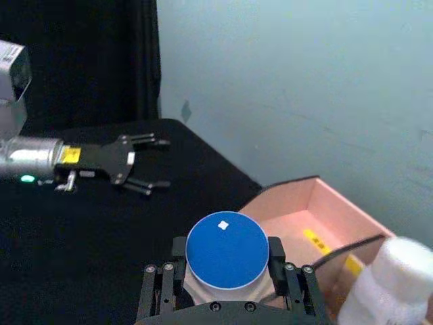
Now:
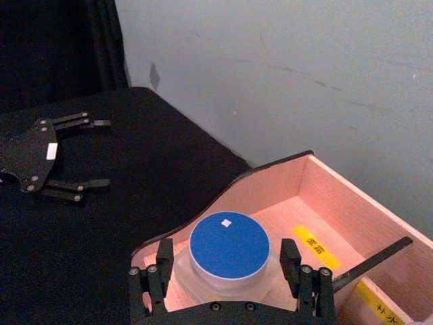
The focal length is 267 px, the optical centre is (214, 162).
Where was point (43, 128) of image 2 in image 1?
[124, 142]
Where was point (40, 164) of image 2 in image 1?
[123, 166]
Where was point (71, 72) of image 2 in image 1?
[114, 102]
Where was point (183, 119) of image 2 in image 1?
[209, 149]
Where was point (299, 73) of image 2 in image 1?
[311, 120]
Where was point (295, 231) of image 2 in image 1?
[305, 233]
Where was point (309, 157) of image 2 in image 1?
[316, 179]
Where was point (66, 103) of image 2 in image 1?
[110, 127]
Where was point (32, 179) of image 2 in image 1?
[118, 175]
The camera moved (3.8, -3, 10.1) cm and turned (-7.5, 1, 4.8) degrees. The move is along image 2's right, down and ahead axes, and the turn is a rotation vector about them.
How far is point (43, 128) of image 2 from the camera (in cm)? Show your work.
Match in image 1: (124, 142)
Lens distortion: small
Without the rotation = (124, 142) rotated by (7.5, -1, -4.8) degrees = (114, 114)
Shift in x = 114 - 43 = 71 px
Pixels from centre = 114 - 214 = -100 px
Depth = (focal length * move right - pixels from centre * move ahead) / shift = (267 * 3.8 - (-100) * 10.1) / 71 = (1014.6 - (-1010)) / 71 = 2024.6 / 71 = 28.5 cm
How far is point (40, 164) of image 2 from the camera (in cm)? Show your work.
Match in image 1: (123, 166)
Lens distortion: small
Without the rotation = (123, 166) rotated by (7.5, -1, -4.8) degrees = (117, 139)
Shift in x = 117 - 40 = 77 px
Pixels from centre = 117 - 214 = -97 px
Depth = (focal length * move right - pixels from centre * move ahead) / shift = (267 * 3.8 - (-97) * 10.1) / 77 = (1014.6 - (-979.7)) / 77 = 1994.3 / 77 = 25.9 cm
